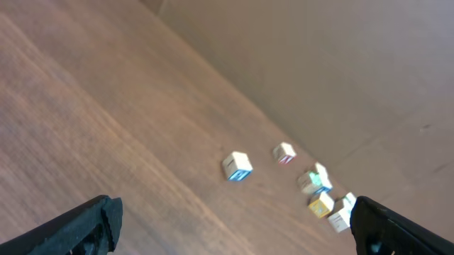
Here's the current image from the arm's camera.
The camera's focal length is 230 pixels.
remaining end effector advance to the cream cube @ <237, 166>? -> Approximately 20.4 centimeters.
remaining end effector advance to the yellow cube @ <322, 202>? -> Approximately 24.7 centimeters.
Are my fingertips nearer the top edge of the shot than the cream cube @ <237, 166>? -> No.
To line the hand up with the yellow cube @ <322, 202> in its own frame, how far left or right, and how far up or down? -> Shift 17.3 centimeters right and 23.5 centimeters down.
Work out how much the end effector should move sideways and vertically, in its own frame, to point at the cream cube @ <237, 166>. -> You'd move 1.3 centimeters right and 12.3 centimeters down.
